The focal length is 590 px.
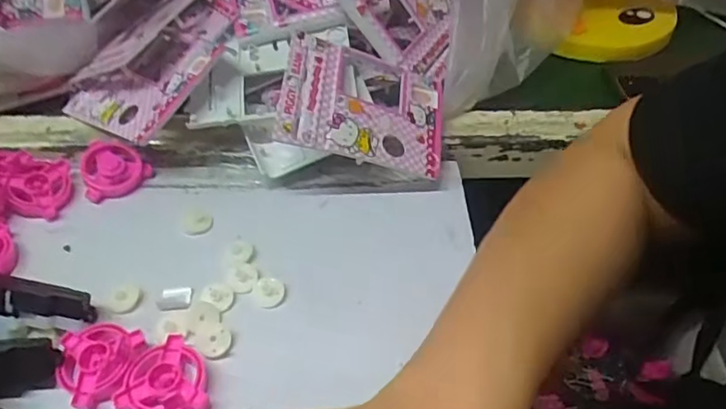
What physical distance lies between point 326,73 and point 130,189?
0.19 metres

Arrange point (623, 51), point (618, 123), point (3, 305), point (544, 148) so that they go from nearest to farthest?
point (618, 123), point (3, 305), point (544, 148), point (623, 51)

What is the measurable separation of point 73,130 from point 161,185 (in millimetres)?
103

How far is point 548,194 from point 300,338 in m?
0.19

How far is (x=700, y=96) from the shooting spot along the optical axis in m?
0.33

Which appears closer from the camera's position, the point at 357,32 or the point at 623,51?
the point at 357,32

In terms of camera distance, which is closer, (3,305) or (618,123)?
(618,123)

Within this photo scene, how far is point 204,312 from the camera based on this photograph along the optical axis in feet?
1.34

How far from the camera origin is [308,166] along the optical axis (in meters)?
0.51

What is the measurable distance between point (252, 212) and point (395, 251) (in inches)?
4.77

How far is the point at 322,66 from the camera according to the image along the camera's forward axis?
1.606 ft

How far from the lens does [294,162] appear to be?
50.5 centimetres

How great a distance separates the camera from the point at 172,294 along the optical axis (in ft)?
1.38

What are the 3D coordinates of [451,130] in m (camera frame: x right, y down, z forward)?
(0.081, -0.067, 0.537)

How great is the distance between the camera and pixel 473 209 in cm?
58.5

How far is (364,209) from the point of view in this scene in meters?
0.49

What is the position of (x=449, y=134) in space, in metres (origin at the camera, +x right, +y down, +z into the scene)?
(0.078, -0.063, 0.533)

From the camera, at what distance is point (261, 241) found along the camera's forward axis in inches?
18.17

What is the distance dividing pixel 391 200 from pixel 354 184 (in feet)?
0.12

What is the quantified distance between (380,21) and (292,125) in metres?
0.17

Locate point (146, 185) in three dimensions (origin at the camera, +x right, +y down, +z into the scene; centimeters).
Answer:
(-18.7, -1.7, 50.9)

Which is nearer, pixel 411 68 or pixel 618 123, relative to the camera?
pixel 618 123

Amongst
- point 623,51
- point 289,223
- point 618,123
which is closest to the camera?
point 618,123
